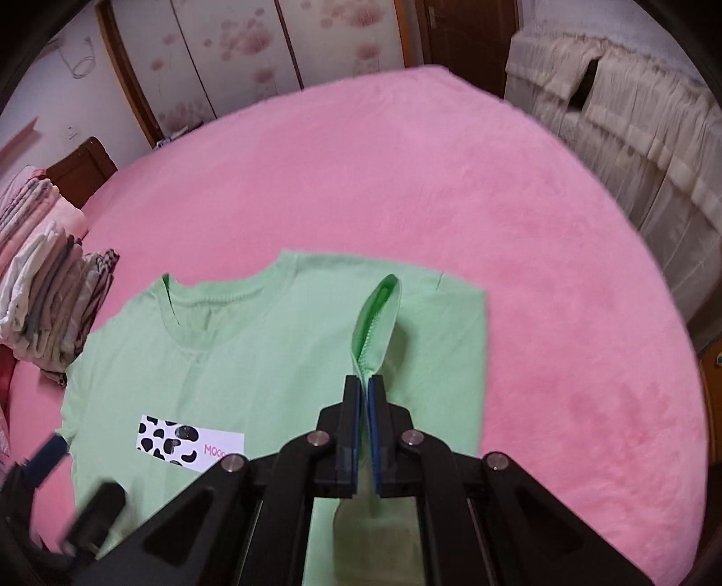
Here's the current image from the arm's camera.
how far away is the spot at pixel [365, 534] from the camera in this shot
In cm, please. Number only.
10.7
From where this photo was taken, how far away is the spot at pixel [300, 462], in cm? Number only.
6.7
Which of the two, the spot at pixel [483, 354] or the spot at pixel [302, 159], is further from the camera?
spot at pixel [302, 159]
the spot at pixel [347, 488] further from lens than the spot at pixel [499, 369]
no
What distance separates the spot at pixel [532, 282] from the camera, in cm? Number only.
18.7
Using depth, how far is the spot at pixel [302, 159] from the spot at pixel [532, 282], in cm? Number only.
37.9
